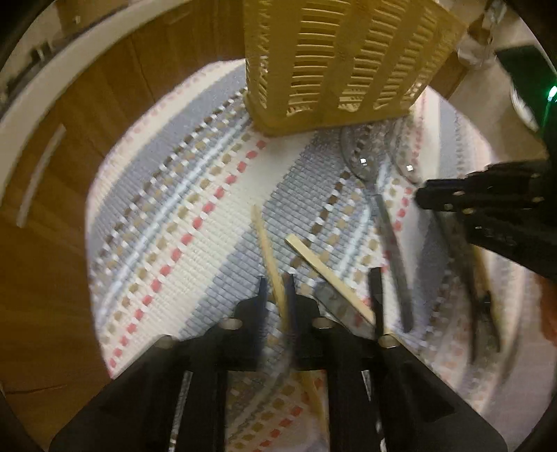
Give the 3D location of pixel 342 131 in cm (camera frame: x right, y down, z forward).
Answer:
(5.8, -8.9, 17.3)

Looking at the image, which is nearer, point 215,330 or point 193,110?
point 215,330

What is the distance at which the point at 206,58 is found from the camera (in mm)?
540

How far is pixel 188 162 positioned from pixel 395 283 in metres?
0.182

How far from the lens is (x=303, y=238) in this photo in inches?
5.60

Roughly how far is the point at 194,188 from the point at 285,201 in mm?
67

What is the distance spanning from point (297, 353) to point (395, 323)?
0.103 m

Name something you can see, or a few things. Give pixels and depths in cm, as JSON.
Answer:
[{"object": "dark knife blade", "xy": [334, 306], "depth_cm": 13.0}, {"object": "wooden chopstick", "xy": [269, 257], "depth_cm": 13.7}, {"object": "striped woven mat", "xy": [195, 215], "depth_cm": 14.1}, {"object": "yellow slotted utensil basket", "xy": [334, 59], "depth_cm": 10.1}]

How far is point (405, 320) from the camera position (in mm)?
129

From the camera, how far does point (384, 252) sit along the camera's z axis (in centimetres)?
14.4

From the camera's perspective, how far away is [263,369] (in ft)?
0.379

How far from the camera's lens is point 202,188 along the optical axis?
147 millimetres

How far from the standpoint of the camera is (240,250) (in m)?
0.136

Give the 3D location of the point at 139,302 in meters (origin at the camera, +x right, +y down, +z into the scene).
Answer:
(-0.096, 0.050, 0.120)

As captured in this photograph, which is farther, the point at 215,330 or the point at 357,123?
the point at 357,123

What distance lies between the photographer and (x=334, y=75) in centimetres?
11.6

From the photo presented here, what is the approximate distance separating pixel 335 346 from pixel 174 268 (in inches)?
4.36

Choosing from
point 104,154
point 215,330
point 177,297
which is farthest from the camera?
point 104,154
